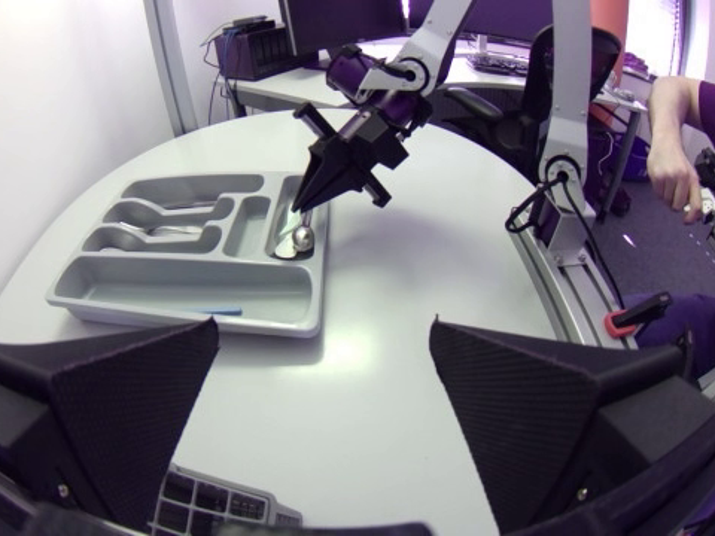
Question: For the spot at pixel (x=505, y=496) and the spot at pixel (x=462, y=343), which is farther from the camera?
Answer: spot at pixel (x=462, y=343)

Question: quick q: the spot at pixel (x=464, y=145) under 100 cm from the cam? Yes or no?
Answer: yes

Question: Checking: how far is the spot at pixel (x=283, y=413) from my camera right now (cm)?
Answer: 28.3

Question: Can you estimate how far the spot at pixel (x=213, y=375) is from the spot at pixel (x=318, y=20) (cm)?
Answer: 118.4

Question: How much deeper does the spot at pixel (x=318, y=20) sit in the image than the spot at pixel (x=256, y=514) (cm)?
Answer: 82.8

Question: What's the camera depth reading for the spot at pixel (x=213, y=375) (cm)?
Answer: 30.6

